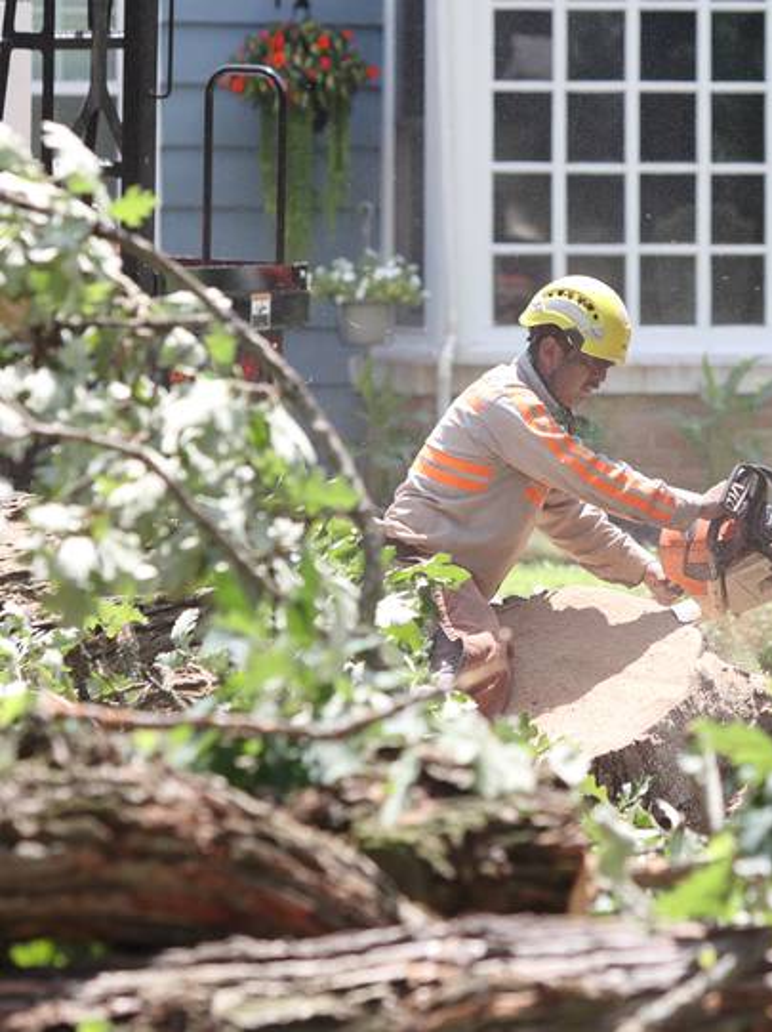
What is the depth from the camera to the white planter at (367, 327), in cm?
2290.6
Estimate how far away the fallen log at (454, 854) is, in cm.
403.1
